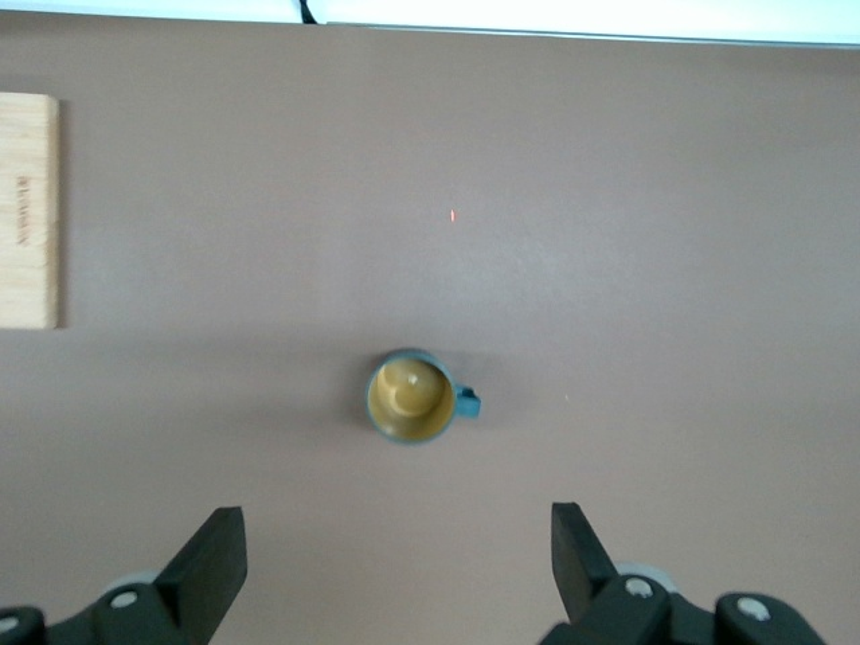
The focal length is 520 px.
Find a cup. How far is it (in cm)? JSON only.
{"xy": [413, 397], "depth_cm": 55.3}
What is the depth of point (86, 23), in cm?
52.8
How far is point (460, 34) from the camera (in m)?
0.54
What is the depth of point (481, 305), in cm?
55.1
